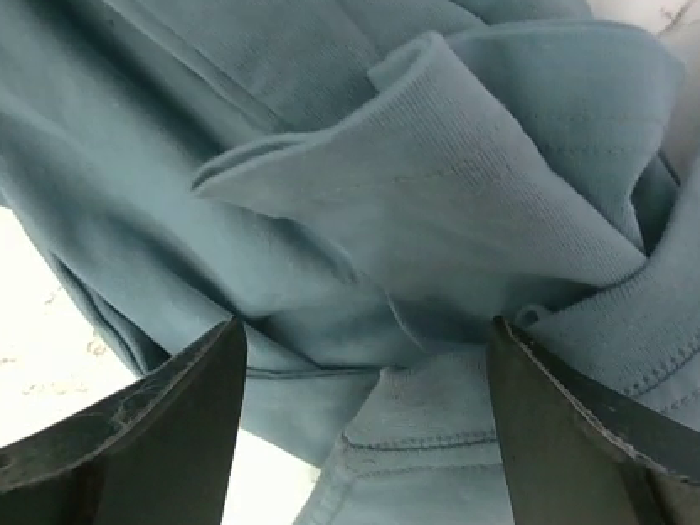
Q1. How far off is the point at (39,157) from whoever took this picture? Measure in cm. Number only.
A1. 19.2

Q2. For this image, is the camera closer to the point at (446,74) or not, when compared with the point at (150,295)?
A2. yes

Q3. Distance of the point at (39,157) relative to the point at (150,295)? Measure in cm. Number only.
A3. 5.1

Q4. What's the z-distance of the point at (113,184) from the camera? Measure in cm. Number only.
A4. 19.3

